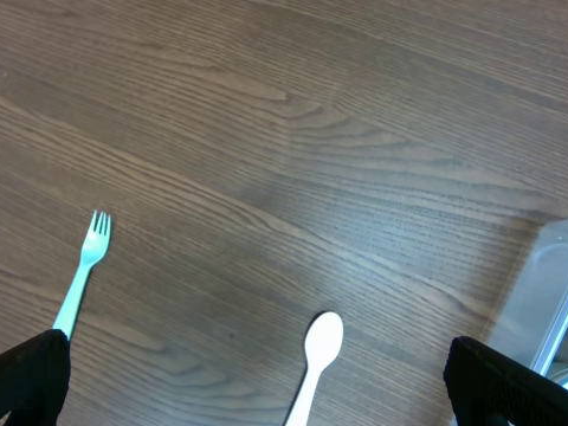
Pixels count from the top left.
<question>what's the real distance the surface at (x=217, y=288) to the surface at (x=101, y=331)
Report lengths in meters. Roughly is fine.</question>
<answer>Approximately 0.13 m.</answer>
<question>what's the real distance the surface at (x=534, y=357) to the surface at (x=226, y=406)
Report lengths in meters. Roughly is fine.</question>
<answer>Approximately 0.26 m.</answer>
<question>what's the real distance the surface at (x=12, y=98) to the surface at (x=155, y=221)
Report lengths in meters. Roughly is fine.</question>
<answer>Approximately 0.22 m.</answer>
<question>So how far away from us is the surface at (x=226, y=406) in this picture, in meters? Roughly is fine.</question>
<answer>Approximately 0.37 m.</answer>
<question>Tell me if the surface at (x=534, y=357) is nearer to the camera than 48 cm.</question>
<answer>Yes.</answer>
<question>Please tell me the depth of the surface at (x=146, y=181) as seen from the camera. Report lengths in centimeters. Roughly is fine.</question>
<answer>About 39 cm from the camera.</answer>
